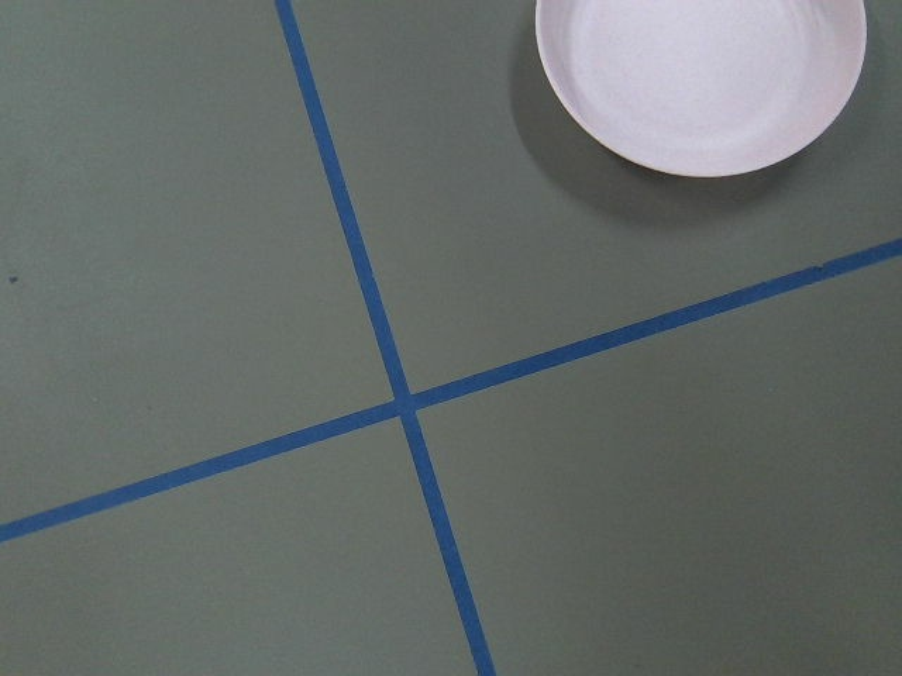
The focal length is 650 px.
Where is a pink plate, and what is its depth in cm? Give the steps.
Pixel: (694, 88)
Edge pixels: (554, 88), (853, 88)
Apparent span = 853 − 554 = 299 px
Physical span ≈ 17.8 cm
Distance = focal length × physical span / apparent span = 650 × 17.8 / 299 = 38.7 cm
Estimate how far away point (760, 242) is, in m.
0.41
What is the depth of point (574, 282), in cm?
41.0
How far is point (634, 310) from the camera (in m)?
0.41
